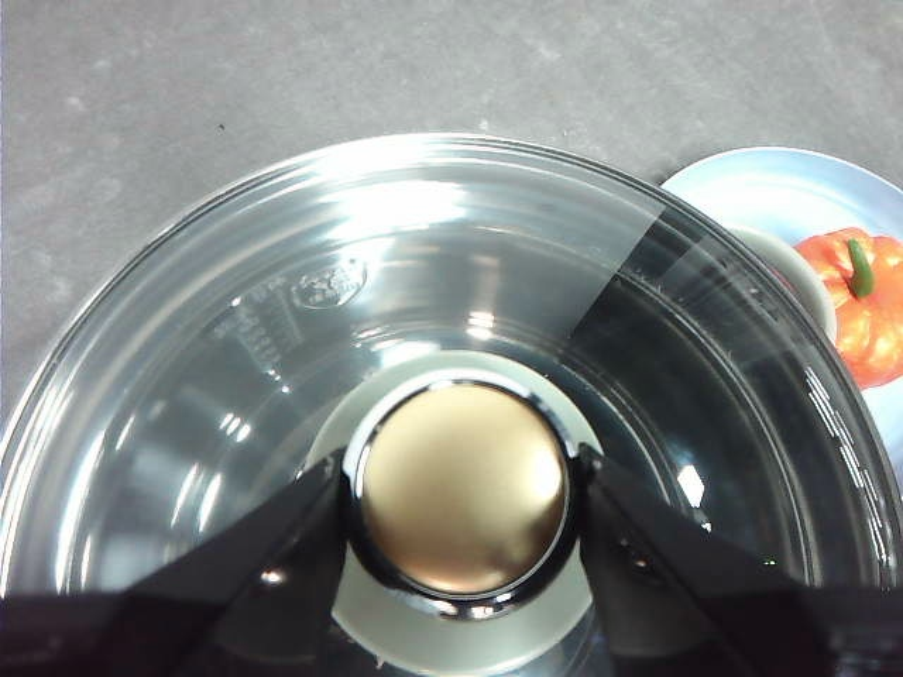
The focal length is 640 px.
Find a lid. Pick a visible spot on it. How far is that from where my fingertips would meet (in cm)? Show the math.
Where the fingertips would meet: pixel (461, 468), depth ≈ 13.3 cm
Lid: pixel (364, 267), depth ≈ 19.4 cm
Forward = object depth - fingertip depth = 19.4 - 13.3 = 6.1 cm
Right of the fingertips ≈ -2.9 cm
Down from the fingertips ≈ -4.9 cm
Straight-line distance = √(forward² + right² + down²) = √(6.1² + (-2.9)² + (-4.9)²) = 8.3 cm
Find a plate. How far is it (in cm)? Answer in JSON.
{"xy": [795, 193], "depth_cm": 37.9}
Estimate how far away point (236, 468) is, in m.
0.20
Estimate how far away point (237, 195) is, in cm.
17.6
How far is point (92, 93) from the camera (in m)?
0.39
